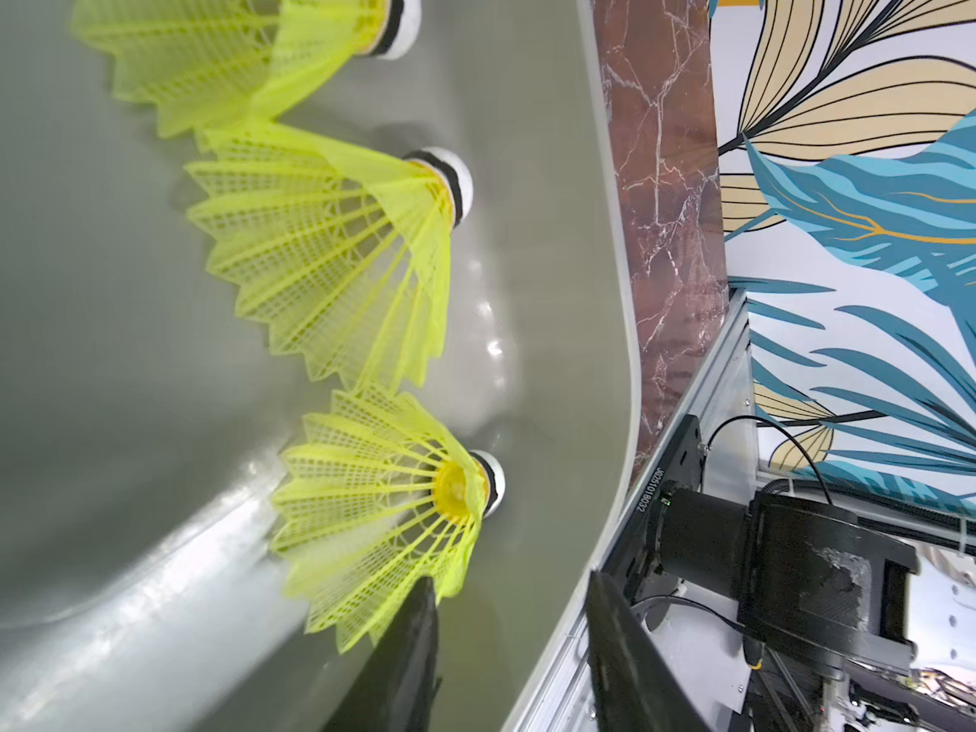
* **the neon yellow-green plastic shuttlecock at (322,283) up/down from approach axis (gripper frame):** 49mm up.
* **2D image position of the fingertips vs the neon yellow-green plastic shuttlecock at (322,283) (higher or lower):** Lower.
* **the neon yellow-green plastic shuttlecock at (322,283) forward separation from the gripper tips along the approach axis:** 59mm.
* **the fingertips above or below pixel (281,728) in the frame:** Above.
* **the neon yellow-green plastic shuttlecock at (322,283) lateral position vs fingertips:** 57mm left.
